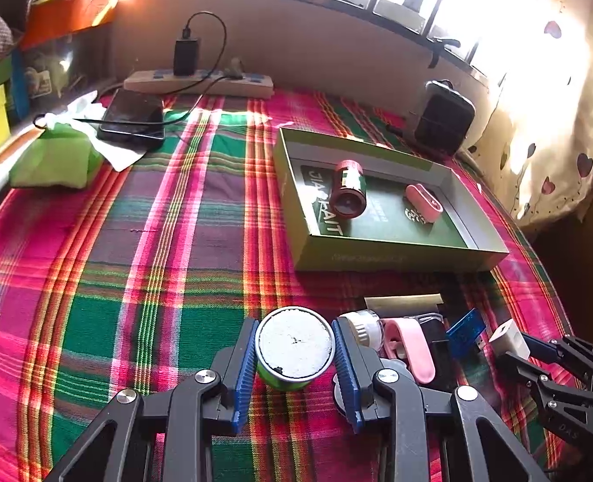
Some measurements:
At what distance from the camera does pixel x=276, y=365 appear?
The camera is 3.6in from pixel x=276, y=365.
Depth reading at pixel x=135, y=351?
About 4.6in.
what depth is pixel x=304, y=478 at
The camera is 3.7in from pixel x=304, y=478.
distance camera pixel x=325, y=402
Maybe 5.0in.
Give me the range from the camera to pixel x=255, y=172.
9.7in, roughly.
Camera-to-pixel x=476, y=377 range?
The camera is 6.1in from pixel x=476, y=377.
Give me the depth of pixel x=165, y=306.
It's roughly 5.5in from the lens.
